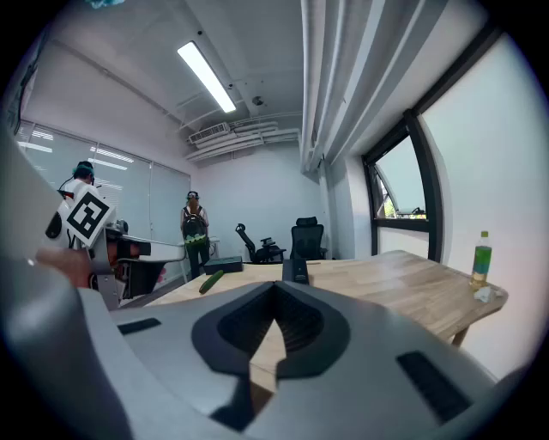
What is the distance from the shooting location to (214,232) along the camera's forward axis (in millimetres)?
2986

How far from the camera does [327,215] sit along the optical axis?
210.1cm

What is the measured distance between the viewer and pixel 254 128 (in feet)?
7.600

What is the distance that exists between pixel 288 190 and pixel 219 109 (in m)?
1.989

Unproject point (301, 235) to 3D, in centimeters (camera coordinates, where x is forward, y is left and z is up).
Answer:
(195.0, -43.3, -24.8)

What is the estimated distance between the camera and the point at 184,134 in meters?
2.521

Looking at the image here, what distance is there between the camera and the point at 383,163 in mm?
1220

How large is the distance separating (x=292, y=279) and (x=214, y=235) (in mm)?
2886

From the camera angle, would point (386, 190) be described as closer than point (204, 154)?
Yes

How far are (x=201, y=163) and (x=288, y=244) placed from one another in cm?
304.3

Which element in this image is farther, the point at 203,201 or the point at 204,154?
the point at 203,201

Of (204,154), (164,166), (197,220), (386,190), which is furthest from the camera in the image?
(204,154)

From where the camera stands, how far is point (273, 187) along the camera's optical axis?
272.9cm

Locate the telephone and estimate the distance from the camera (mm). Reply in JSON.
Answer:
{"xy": [295, 271], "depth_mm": 557}

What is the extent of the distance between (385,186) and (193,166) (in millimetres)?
3991

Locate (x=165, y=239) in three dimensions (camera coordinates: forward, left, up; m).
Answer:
(2.166, 2.158, -0.413)

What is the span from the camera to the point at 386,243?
121.1 centimetres

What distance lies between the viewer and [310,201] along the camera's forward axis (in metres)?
2.596
